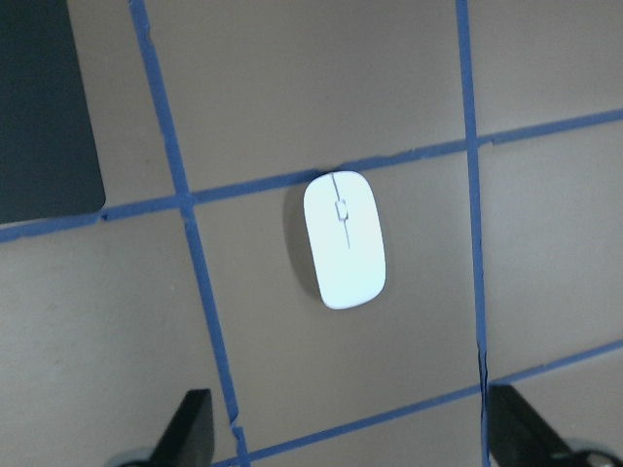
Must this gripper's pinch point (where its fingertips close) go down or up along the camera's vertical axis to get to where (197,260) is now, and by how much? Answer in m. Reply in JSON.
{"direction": "up", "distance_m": 0.038}

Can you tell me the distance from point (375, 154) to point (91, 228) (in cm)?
21.5

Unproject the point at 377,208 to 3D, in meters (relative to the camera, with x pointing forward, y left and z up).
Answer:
(0.362, -0.048, 0.018)

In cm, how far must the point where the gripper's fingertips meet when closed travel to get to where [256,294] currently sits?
20.6

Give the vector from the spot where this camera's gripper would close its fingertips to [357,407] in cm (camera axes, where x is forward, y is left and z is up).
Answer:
(24.4, -2.5, -9.9)

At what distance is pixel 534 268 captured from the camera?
0.411 metres

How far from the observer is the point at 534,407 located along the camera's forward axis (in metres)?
0.452

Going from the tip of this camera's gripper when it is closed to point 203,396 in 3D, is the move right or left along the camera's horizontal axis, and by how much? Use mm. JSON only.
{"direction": "left", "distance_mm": 46}

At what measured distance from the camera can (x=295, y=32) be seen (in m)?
0.317

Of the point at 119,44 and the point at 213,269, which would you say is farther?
the point at 213,269

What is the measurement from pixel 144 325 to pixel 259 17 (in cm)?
24.0

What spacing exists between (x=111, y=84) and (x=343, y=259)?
20.1cm

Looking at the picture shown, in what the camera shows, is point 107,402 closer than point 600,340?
Yes

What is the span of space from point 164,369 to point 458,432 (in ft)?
0.935

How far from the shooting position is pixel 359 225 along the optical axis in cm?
34.1

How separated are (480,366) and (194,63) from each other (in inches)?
14.12

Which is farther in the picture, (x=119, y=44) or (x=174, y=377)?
(x=174, y=377)

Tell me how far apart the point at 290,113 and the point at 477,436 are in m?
0.358

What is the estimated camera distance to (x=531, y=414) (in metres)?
0.123

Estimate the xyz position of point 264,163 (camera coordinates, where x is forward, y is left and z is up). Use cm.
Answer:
(33.3, 3.9, 4.9)

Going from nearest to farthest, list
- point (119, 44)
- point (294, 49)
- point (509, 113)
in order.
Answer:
point (119, 44)
point (294, 49)
point (509, 113)

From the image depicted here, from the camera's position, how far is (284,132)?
331 mm

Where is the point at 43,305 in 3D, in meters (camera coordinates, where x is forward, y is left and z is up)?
(0.322, 0.197, -0.054)

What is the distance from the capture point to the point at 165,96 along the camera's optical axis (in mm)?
308

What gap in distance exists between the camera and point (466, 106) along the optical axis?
0.358 m

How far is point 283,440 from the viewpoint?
15.55 inches

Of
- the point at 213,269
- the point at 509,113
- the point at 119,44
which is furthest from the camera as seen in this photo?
the point at 509,113
